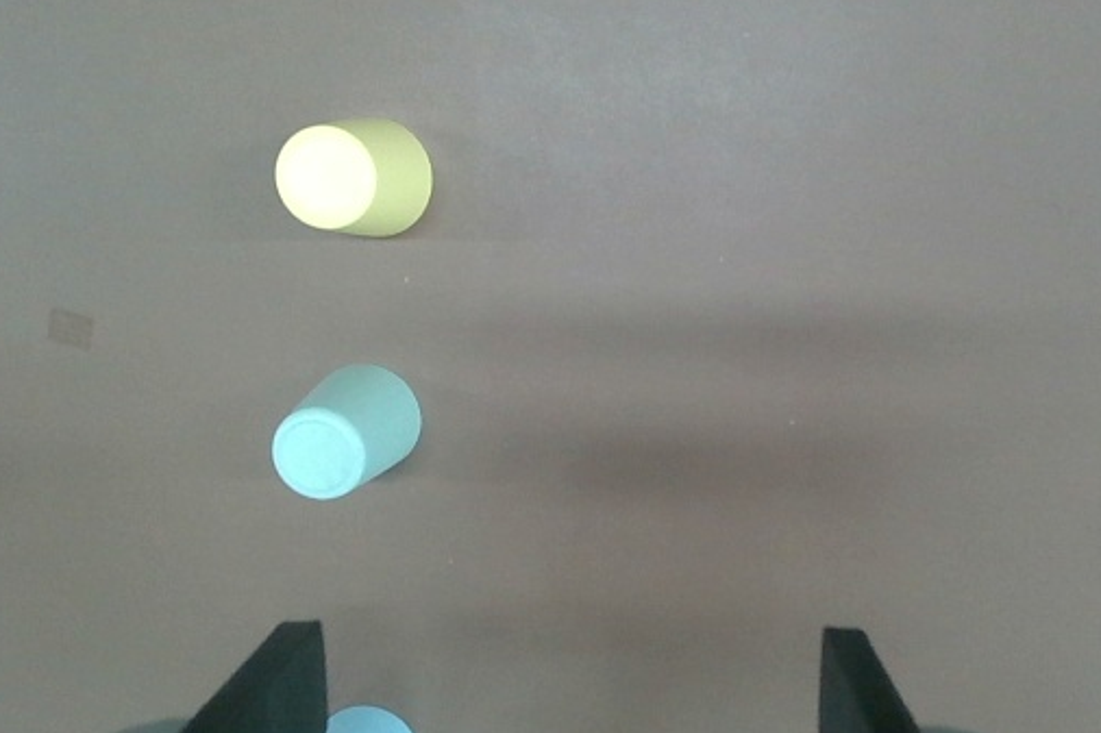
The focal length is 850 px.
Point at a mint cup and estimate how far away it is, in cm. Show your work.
Position in the image: (357, 423)
Edges: (293, 488), (401, 380)
Apparent size = sqrt((401 - 293)^2 + (488 - 380)^2) = 153 px
Physical size ≈ 9.7 cm
Depth = focal length * physical size / apparent size = 850 * 9.7 / 153 = 53.9 cm
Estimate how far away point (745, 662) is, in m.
0.596
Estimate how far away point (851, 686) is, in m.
0.127
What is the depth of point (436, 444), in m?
0.575
